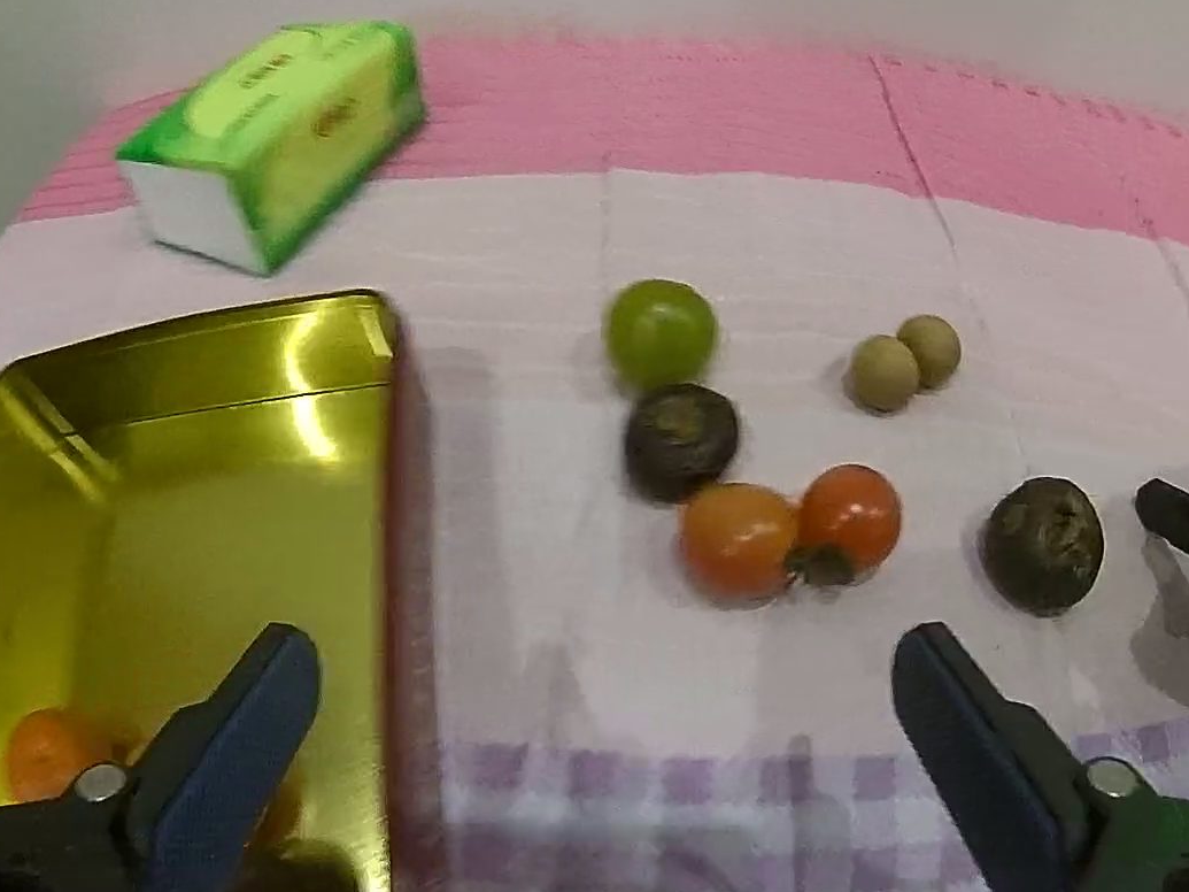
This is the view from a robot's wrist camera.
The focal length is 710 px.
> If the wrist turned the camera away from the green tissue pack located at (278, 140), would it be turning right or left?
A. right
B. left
A
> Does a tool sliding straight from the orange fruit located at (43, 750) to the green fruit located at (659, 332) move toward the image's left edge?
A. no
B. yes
A
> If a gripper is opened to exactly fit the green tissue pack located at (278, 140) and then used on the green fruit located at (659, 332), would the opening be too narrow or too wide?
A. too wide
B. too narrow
A
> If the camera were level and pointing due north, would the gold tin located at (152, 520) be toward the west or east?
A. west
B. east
A
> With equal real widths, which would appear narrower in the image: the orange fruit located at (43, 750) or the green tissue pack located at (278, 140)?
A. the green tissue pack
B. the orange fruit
A
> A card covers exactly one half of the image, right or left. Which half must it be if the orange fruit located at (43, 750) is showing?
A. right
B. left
A
